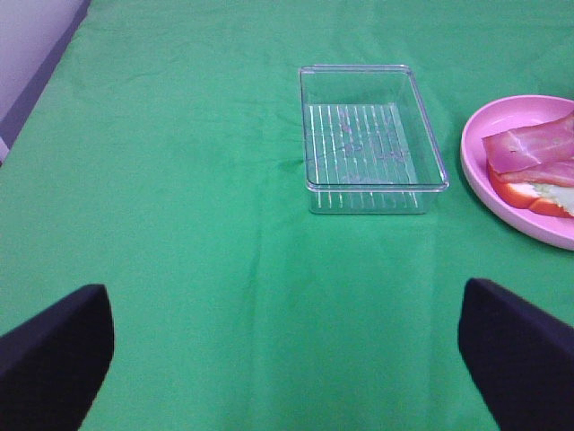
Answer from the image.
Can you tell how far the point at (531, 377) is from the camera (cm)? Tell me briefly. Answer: The estimated depth of the point at (531, 377) from the camera is 9.2 centimetres.
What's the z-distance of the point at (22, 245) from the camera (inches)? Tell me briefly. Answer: The distance from the camera to the point at (22, 245) is 16.3 inches.
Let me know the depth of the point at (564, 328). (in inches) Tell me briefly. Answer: From the viewpoint of this photo, the point at (564, 328) is 3.6 inches away.
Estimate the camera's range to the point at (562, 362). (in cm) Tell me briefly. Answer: From the lens, the point at (562, 362) is about 8.2 centimetres away.
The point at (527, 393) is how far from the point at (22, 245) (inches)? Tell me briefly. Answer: Taking depth into account, the point at (22, 245) and the point at (527, 393) are 17.2 inches apart.
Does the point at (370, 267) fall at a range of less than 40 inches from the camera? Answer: Yes.
